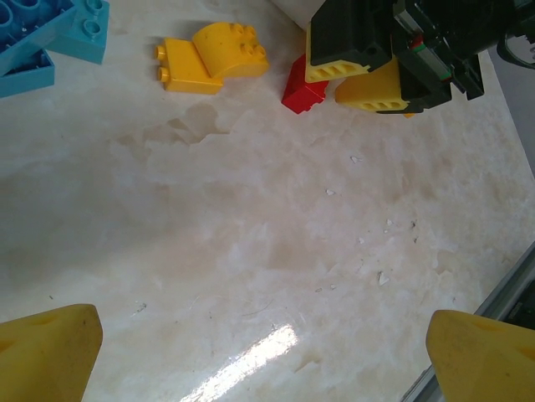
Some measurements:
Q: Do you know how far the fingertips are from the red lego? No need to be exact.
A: approx. 215 mm
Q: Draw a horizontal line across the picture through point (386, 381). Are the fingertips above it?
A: yes
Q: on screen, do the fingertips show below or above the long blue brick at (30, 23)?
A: below
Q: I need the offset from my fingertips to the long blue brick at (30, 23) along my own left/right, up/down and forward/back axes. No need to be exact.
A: left by 108 mm, up by 81 mm, forward by 101 mm
